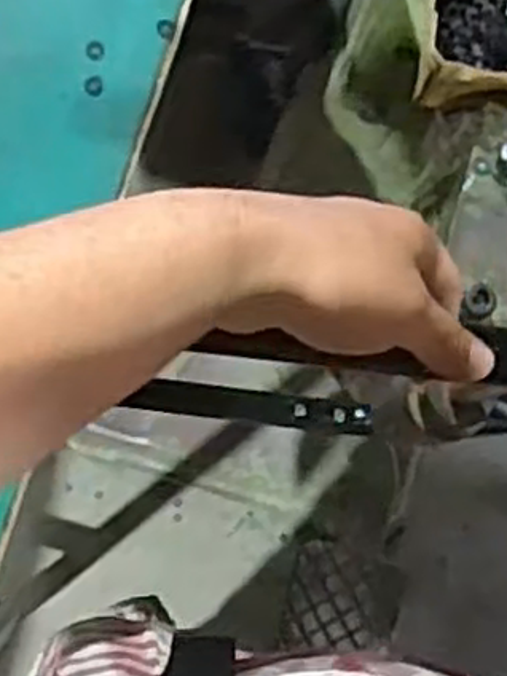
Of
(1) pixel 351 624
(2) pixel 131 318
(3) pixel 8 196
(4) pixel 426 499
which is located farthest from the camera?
(4) pixel 426 499

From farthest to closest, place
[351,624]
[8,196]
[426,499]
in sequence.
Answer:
[426,499], [351,624], [8,196]

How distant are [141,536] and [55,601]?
13.4 cm

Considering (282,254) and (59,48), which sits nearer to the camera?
(282,254)

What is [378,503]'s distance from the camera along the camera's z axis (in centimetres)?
126.8

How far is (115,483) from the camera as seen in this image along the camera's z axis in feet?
4.506

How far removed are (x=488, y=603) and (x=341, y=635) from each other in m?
0.251

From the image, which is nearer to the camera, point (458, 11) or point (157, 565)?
point (458, 11)

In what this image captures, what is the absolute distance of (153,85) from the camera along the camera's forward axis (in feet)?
2.095

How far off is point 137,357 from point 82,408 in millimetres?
24

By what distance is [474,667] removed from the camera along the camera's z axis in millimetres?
1403

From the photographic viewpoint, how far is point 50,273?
32.6 cm

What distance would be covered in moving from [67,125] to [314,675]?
1.113ft

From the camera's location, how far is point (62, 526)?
54.76 inches

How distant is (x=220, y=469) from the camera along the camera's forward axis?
4.477 ft

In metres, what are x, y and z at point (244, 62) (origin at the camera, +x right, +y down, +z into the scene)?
(-0.011, -0.360, 1.462)

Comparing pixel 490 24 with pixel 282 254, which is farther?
pixel 490 24

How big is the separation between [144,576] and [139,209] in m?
1.074

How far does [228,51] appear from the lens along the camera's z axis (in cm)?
145.6

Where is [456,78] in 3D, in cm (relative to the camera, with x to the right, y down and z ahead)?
(10.5, -13.3, 57.1)

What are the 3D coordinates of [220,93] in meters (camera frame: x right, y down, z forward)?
(-0.043, -0.323, 1.472)

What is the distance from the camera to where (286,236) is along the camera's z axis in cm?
36.9

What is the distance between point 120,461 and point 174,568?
15.5cm
